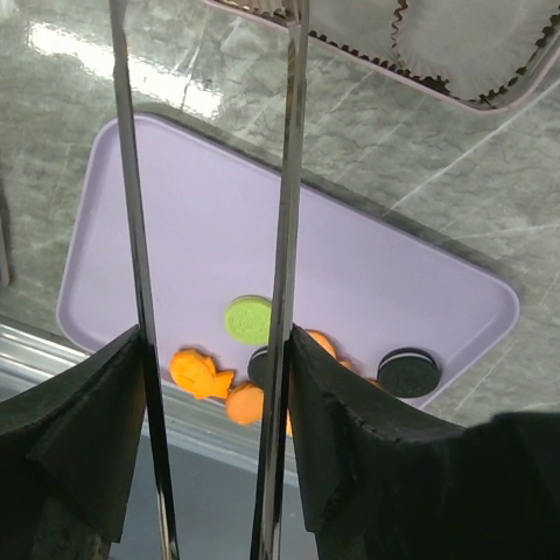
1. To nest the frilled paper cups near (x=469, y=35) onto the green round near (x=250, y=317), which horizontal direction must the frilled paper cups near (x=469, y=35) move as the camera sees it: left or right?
Left
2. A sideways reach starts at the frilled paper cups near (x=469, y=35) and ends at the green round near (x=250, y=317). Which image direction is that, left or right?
Left
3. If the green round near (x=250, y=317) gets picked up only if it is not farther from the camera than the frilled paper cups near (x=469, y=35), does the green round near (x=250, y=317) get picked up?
No
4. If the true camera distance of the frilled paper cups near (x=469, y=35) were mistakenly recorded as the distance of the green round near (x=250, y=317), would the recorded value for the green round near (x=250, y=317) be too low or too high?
Too low
